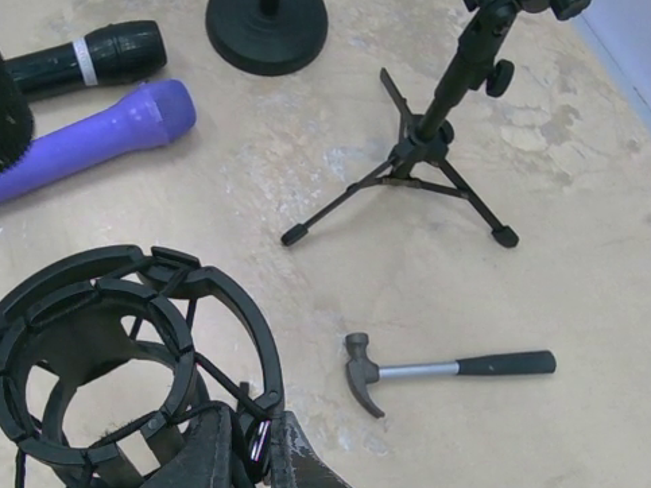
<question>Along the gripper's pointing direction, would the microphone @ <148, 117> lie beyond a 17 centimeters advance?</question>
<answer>Yes.</answer>
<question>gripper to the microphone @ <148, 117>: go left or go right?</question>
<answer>I'm going with left.</answer>
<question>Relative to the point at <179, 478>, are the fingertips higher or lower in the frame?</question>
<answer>In the frame, the fingertips appear higher than the point at <179, 478>.</answer>
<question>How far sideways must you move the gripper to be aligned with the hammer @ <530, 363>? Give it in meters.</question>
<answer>0.211 meters right, more or less.</answer>
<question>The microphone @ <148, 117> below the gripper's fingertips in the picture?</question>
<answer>No.</answer>
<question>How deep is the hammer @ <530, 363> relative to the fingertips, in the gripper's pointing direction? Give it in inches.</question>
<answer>8.0 inches forward.</answer>
